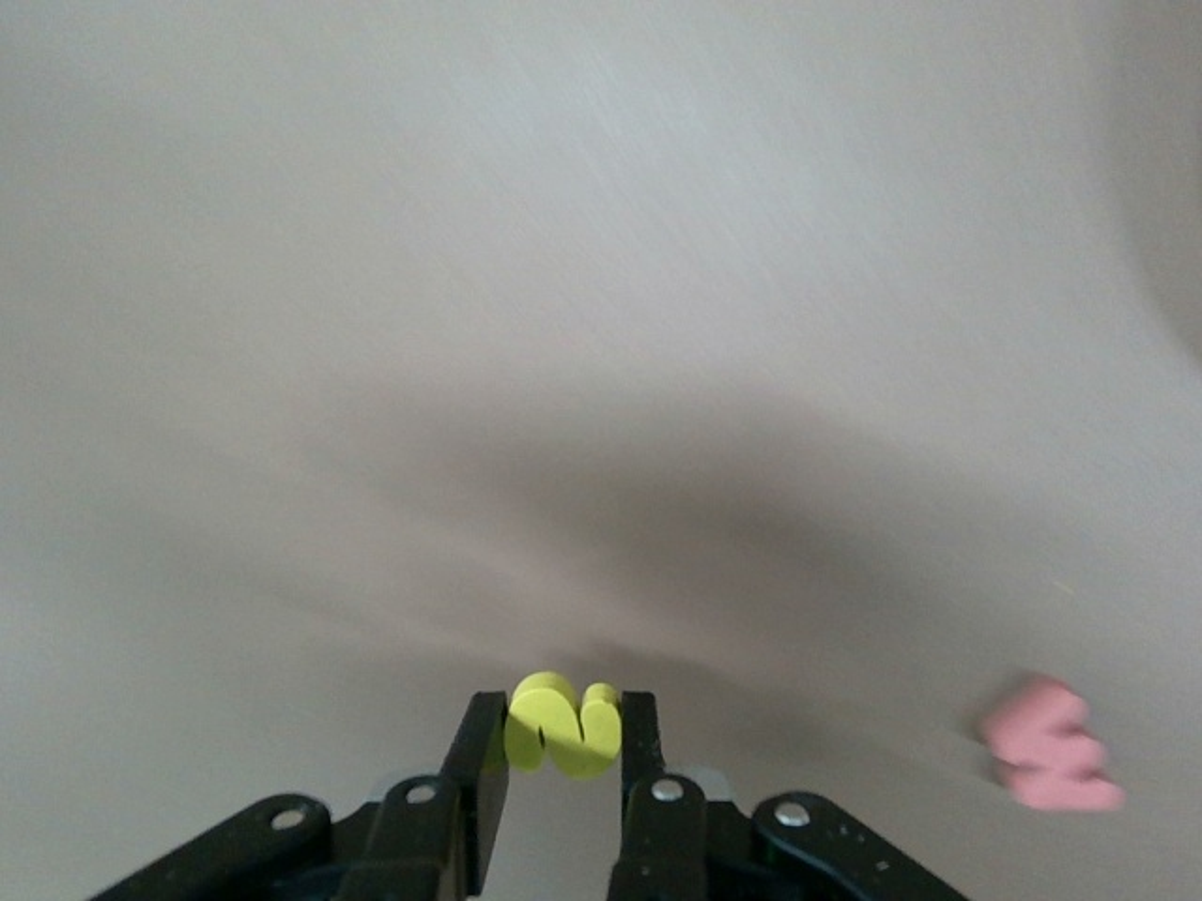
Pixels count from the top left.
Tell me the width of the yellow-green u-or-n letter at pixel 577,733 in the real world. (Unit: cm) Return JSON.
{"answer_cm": 2.3}
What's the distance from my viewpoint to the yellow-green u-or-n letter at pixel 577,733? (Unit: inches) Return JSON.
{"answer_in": 5.8}
